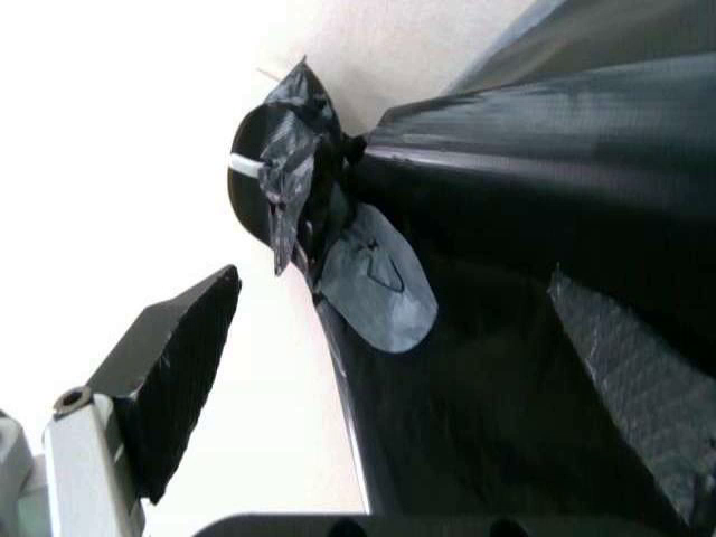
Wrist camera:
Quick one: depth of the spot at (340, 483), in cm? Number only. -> 41
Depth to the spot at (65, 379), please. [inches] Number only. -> 17
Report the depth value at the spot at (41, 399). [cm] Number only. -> 47
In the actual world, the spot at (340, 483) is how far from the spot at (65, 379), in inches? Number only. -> 14
